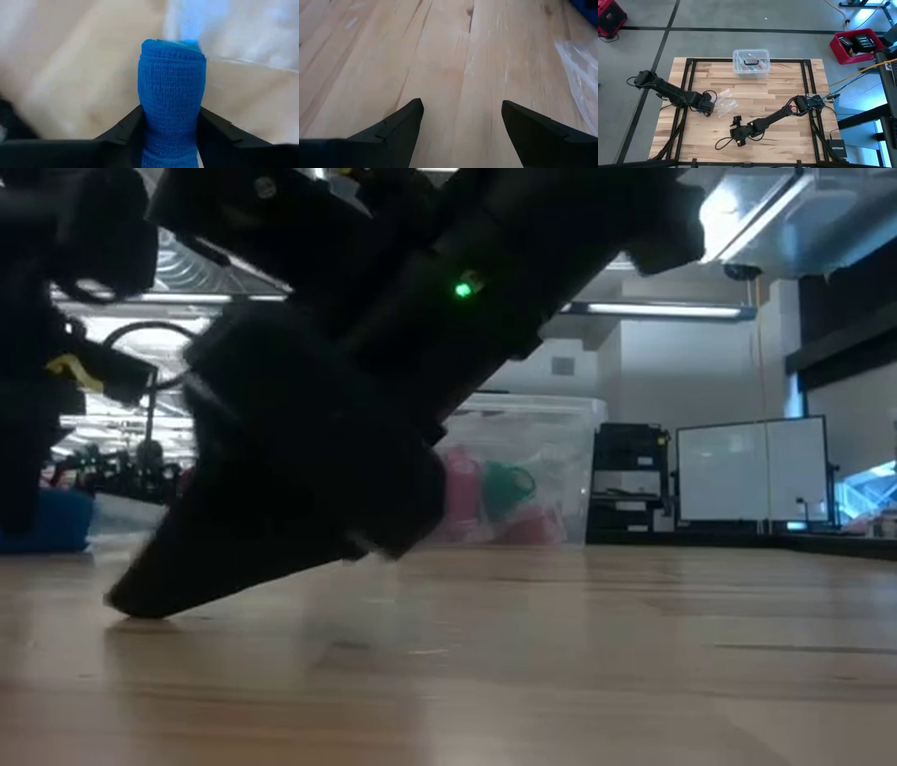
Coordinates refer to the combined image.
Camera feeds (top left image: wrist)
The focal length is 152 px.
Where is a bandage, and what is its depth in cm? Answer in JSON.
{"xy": [172, 98], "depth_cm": 8.2}
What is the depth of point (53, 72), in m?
0.139
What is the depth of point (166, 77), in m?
0.080
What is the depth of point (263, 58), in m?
0.111
